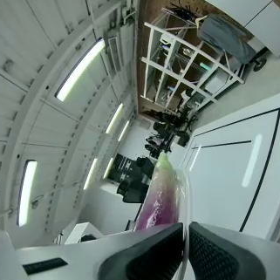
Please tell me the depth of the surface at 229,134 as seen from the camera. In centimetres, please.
It's 33.4 cm away.
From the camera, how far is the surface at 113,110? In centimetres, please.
The surface at 113,110 sits about 514.3 cm away.
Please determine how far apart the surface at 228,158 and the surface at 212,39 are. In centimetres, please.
Estimated: 216.9 cm.
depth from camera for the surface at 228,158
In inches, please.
It's about 11.5 in away.
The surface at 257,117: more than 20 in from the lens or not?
no
